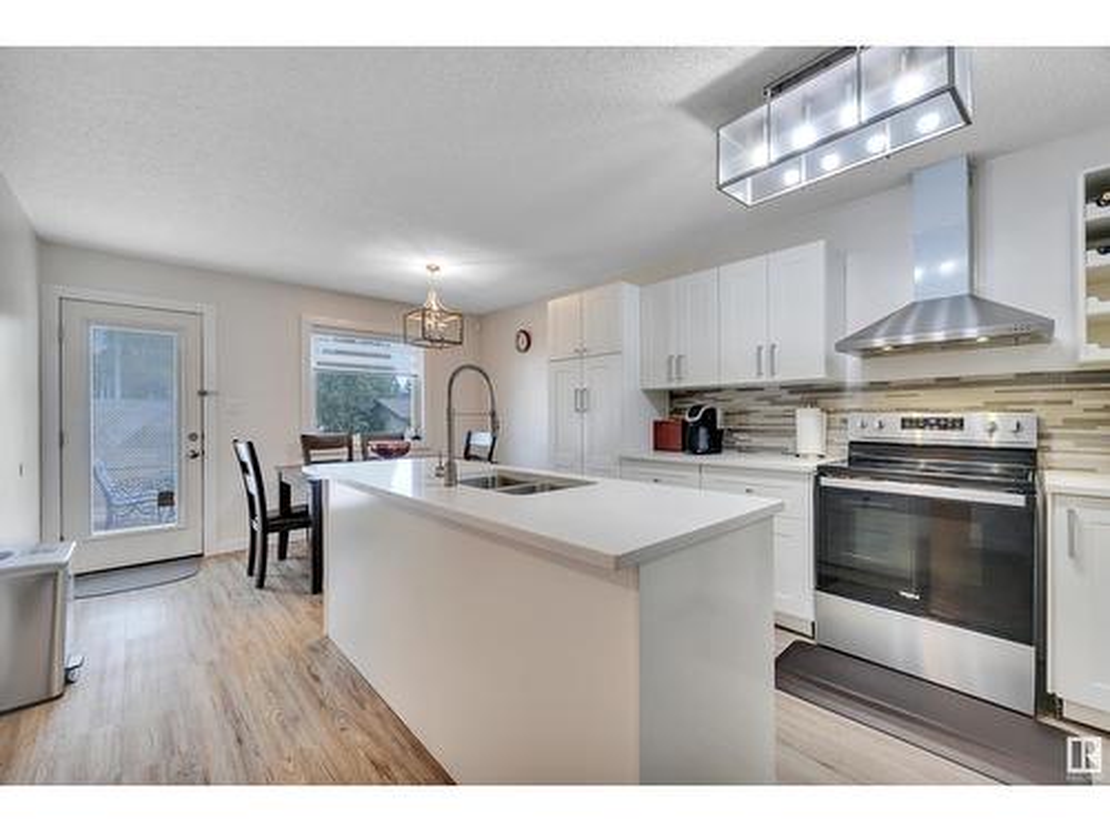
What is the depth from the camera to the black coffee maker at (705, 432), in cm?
324.6
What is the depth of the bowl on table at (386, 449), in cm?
391.4
